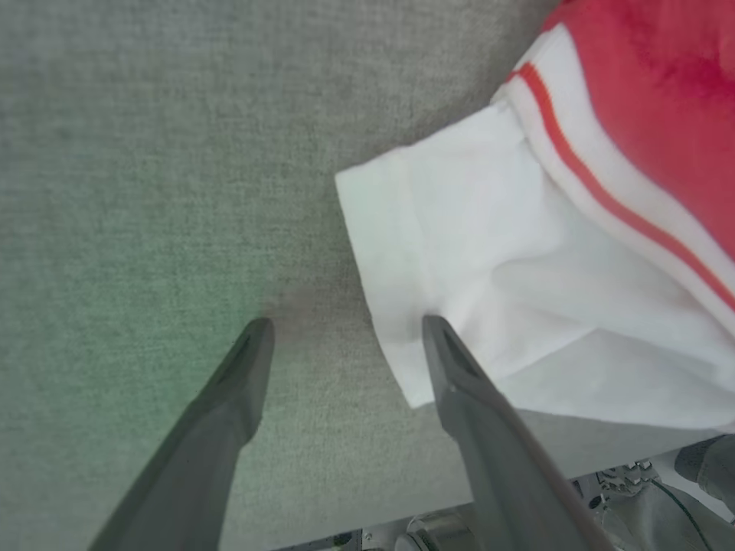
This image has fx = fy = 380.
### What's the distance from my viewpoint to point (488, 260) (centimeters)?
about 9.8 cm

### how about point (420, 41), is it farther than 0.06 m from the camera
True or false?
true

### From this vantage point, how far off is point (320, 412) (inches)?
about 4.6 in

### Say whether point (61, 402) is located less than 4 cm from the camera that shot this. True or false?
false

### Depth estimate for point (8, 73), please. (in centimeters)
about 6.5 cm

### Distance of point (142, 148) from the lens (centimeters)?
about 7.6 cm

